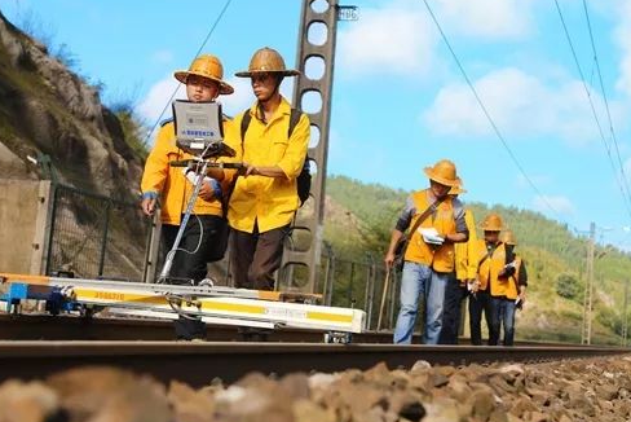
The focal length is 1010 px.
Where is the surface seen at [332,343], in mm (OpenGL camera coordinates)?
(118, -900, -6868)

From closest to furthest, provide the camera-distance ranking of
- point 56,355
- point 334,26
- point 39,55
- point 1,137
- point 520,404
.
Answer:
point 56,355 < point 520,404 < point 334,26 < point 1,137 < point 39,55

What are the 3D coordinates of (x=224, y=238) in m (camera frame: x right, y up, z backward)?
(-0.70, -0.21, -7.70)

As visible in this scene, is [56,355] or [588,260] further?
[588,260]

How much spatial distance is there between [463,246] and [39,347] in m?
11.6

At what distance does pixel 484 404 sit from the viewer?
4.88 meters

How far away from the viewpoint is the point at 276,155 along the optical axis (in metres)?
7.58

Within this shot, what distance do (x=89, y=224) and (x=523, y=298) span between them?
773cm

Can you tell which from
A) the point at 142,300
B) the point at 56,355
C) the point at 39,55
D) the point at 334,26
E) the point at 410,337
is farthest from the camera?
the point at 39,55

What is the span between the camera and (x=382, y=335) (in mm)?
16333

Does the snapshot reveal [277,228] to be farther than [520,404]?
Yes

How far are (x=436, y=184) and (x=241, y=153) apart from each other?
3.13 m

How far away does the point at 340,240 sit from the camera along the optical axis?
139 feet

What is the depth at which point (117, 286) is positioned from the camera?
707cm

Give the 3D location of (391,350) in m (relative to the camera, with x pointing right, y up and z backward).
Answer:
(0.55, -1.01, -7.34)

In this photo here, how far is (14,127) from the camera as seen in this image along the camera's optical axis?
24.2 m

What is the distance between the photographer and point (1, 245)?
1569 cm

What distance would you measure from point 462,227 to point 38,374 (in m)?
6.75

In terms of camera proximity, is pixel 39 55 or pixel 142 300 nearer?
pixel 142 300

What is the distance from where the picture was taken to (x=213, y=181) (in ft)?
24.2

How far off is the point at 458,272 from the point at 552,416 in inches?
341

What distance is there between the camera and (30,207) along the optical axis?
15464 mm

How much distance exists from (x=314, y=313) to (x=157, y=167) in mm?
1786
